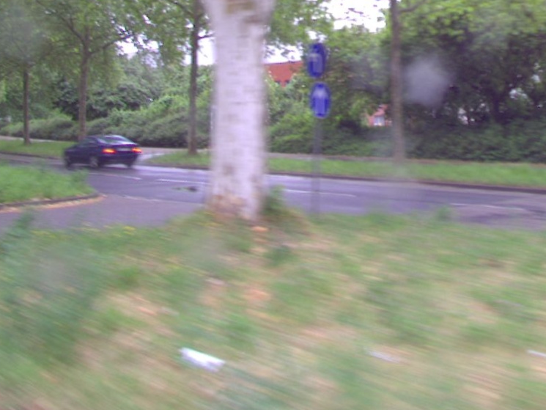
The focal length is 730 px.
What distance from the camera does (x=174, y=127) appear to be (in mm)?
49330

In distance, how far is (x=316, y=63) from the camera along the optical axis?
11.8 meters

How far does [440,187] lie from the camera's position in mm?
20513

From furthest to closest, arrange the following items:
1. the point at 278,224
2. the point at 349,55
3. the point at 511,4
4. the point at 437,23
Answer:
the point at 349,55 > the point at 437,23 > the point at 511,4 > the point at 278,224

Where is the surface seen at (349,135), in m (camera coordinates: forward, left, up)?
(40.07, -4.20, 3.70)

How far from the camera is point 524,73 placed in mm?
27994

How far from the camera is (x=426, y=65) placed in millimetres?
29089

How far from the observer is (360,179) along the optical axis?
75.6 feet

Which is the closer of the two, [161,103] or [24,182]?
[24,182]

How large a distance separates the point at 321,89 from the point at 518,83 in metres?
22.2

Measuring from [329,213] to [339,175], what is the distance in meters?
11.5

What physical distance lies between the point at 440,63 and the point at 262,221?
2382cm

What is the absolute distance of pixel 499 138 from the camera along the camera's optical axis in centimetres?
2705

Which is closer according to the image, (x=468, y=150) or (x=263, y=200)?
(x=263, y=200)

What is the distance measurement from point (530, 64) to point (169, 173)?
52.0 ft

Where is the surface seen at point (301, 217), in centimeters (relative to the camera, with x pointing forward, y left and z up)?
(907, -36, -14)

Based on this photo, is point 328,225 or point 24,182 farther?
point 24,182

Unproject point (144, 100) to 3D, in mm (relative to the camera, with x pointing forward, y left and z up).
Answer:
(66231, 11030, 8922)

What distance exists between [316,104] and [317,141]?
1.97 ft

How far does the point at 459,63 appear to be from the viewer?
31723mm

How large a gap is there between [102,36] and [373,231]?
1315 inches

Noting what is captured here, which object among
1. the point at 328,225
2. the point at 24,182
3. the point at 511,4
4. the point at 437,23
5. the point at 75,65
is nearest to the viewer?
the point at 328,225

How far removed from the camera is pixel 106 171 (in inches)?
1202
